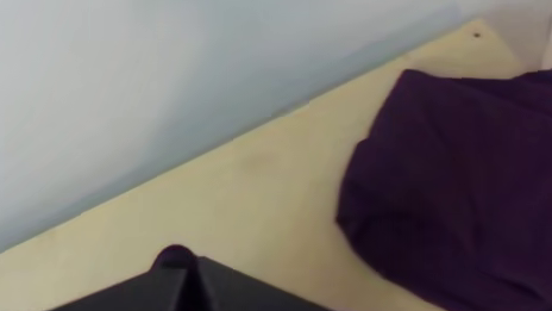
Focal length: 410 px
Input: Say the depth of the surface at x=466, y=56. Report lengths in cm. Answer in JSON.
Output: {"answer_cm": 39.6}
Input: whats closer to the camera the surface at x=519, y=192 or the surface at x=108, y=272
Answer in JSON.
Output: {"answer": "surface at x=519, y=192"}
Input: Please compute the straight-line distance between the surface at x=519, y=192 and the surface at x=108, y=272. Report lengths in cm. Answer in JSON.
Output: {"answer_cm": 42.4}
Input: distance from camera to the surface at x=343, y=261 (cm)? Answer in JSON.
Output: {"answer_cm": 35.5}
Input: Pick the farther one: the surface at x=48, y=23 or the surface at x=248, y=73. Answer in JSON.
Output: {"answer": "surface at x=248, y=73"}
